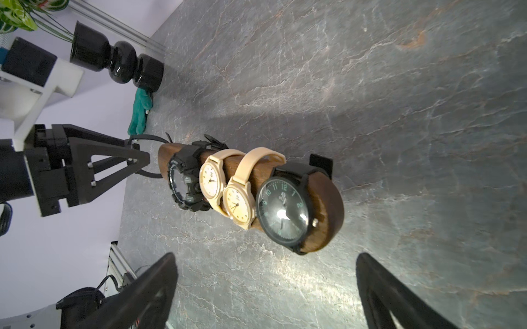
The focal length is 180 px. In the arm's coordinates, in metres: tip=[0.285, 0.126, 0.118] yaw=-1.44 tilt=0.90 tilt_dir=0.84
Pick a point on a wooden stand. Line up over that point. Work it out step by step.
Wooden stand: at (328, 206)
Where the gripper would land: (291, 253)
Error right in the image ~ 0.024 m
Error up in the image ~ 0.027 m
Image right, in the arm's axes = (cos(yaw), sin(yaw)) = (cos(-1.44), sin(-1.44)) = (0.130, -0.991)
Image up, in the arm's axes = (-sin(yaw), cos(yaw)) = (0.991, 0.130)
Move = error right * image right + error up * image up = 0.024 * (0.130, -0.991) + 0.027 * (0.991, 0.130) = (0.030, -0.020) m
Target = tip + move = (0.285, 0.126) + (0.030, -0.020) = (0.315, 0.106) m
Length of the move = sqrt(0.030**2 + (-0.020)**2) = 0.036 m
Lined up to begin with (within 0.02 m)? 0.036 >= 0.02, so no
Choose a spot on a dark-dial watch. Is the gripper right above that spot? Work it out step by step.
Dark-dial watch: at (284, 207)
Where the gripper would land: (291, 253)
Error right in the image ~ -0.001 m
Error up in the image ~ 0.026 m
Image right, in the arm's axes = (cos(yaw), sin(yaw)) = (cos(-1.44), sin(-1.44)) = (0.130, -0.991)
Image up, in the arm's axes = (-sin(yaw), cos(yaw)) = (0.991, 0.130)
Move = error right * image right + error up * image up = -0.001 * (0.130, -0.991) + 0.026 * (0.991, 0.130) = (0.026, 0.004) m
Target = tip + move = (0.285, 0.126) + (0.026, 0.004) = (0.311, 0.130) m
Length of the move = sqrt(0.026**2 + 0.004**2) = 0.026 m
Lined up (within 0.02 m)? 0.026 >= 0.02, so no
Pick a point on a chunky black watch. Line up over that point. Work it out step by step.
Chunky black watch: at (184, 163)
Where the gripper would land: (291, 253)
Error right in the image ~ -0.105 m
Error up in the image ~ 0.059 m
Image right, in the arm's axes = (cos(yaw), sin(yaw)) = (cos(-1.44), sin(-1.44)) = (0.130, -0.991)
Image up, in the arm's axes = (-sin(yaw), cos(yaw)) = (0.991, 0.130)
Move = error right * image right + error up * image up = -0.105 * (0.130, -0.991) + 0.059 * (0.991, 0.130) = (0.045, 0.112) m
Target = tip + move = (0.285, 0.126) + (0.045, 0.112) = (0.330, 0.238) m
Length of the move = sqrt(0.045**2 + 0.112**2) = 0.121 m
Lined up to begin with (within 0.02 m)? 0.121 >= 0.02, so no
